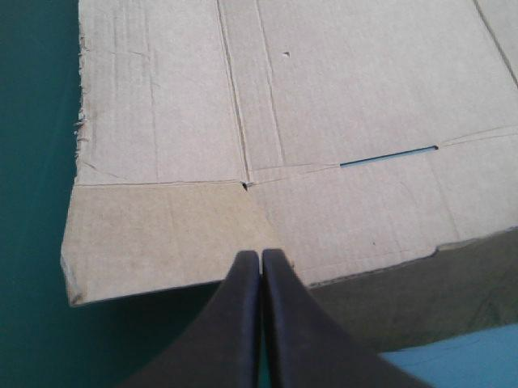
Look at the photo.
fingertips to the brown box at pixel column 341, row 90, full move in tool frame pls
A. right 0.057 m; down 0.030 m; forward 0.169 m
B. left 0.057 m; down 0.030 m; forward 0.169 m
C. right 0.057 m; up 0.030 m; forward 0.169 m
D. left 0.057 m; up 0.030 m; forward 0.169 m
C. right 0.057 m; up 0.030 m; forward 0.169 m
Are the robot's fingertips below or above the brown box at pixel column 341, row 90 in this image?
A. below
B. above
A. below
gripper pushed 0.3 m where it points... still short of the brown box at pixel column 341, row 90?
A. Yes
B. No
B. No
